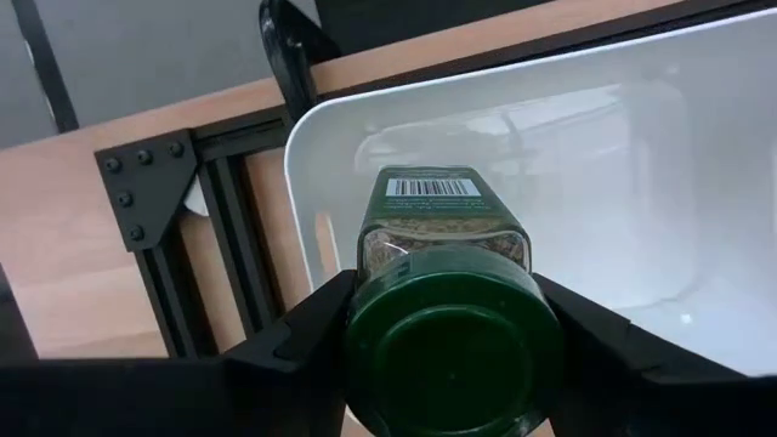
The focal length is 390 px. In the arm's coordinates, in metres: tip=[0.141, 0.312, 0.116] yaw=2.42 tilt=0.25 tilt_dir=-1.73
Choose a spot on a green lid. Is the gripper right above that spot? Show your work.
Green lid: at (448, 318)
Going straight down, the gripper lands at: (428, 290)
Gap right in the image ≈ 0.005 m
Gap up in the image ≈ 0.007 m (as if seen from straight overhead; perspective puts the point's pixel below the landing spot)
Image right, in the arm's axes = (cos(yaw), sin(yaw)) = (cos(2.42), sin(2.42)) = (-0.751, 0.661)
Image up, in the arm's axes = (-sin(yaw), cos(yaw)) = (-0.661, -0.751)
Move = gap right × image right + gap up × image up = 0.005 × (-0.751, 0.661) + 0.007 × (-0.661, -0.751) = (-0.008, -0.002) m
Goal = tip + move = (0.141, 0.312) + (-0.008, -0.002) = (0.133, 0.310) m
Length of the move = √((-0.008)² + (-0.002)²) = 0.008 m
Lined up (within 0.02 m)? 0.008 < 0.02, so yes
